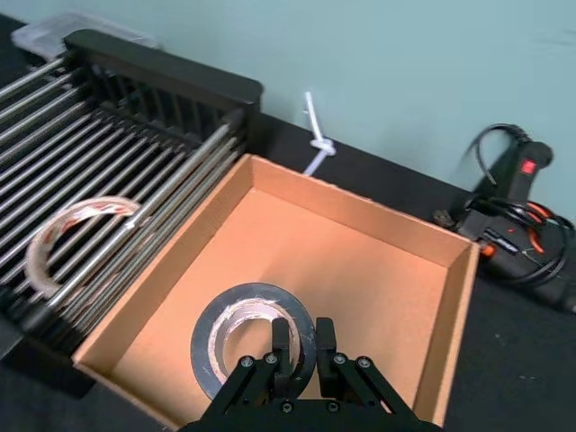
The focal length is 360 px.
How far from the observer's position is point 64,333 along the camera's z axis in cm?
19.4

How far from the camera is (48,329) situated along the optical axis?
0.599 ft

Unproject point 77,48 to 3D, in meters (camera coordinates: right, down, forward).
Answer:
(-0.204, -0.166, 0.336)

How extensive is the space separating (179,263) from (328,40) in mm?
238

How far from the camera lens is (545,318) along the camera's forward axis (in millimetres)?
266

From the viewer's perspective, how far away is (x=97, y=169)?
1.127 ft

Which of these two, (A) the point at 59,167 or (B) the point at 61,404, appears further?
(A) the point at 59,167

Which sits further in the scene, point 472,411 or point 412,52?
point 412,52

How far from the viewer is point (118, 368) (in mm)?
238

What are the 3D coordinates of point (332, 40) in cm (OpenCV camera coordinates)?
(3.8, -16.5, 32.1)

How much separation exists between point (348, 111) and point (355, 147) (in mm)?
43

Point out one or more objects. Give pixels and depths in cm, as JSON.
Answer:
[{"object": "silver tape", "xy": [208, 351], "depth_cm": 17.6}, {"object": "brown box", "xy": [342, 260], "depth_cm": 29.2}]

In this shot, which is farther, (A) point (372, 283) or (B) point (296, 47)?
(B) point (296, 47)

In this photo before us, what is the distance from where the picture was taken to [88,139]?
361 millimetres

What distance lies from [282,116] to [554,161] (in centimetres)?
27.1

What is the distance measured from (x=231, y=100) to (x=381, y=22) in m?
0.139

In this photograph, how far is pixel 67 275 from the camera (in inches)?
10.57

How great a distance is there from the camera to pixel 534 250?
0.858 ft
